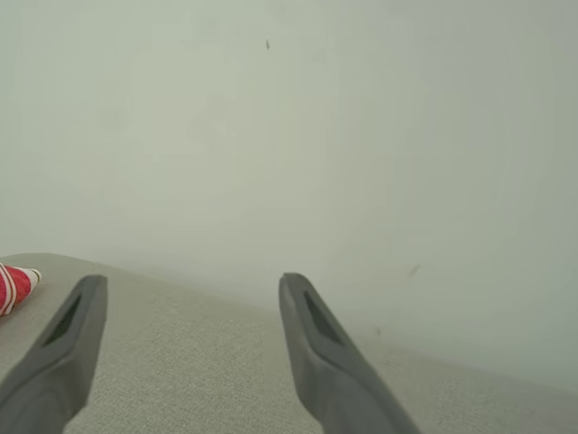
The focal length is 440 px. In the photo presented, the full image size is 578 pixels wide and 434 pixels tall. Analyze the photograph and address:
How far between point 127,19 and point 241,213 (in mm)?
291

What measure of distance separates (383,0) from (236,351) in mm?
350

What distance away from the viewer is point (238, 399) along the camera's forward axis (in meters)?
0.291

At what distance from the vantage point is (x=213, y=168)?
571mm

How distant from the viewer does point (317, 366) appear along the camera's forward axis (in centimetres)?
8.0

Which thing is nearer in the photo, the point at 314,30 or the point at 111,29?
the point at 314,30

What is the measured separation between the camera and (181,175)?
594mm

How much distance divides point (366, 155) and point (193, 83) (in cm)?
23.0

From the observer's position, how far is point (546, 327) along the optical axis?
0.480m

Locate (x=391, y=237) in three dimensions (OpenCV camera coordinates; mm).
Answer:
(111, 24, 512)

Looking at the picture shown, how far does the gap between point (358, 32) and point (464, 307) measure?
12.15 inches

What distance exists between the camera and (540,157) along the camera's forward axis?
0.436m

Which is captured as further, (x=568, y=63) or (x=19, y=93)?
(x=19, y=93)

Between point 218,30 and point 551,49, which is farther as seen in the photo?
point 218,30

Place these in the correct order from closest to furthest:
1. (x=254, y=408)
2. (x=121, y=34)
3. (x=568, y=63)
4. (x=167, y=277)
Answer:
1. (x=254, y=408)
2. (x=568, y=63)
3. (x=121, y=34)
4. (x=167, y=277)

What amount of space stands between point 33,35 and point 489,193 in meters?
0.649

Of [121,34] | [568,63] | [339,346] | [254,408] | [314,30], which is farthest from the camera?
[121,34]

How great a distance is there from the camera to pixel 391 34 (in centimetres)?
44.8

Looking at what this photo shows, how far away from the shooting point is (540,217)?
0.453 m

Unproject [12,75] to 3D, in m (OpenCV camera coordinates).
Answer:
(-0.452, -0.236, 0.660)

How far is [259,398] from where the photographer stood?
0.970ft

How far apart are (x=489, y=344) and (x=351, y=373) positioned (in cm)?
49.0

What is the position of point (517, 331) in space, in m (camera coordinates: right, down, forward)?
(0.233, 0.120, 0.493)
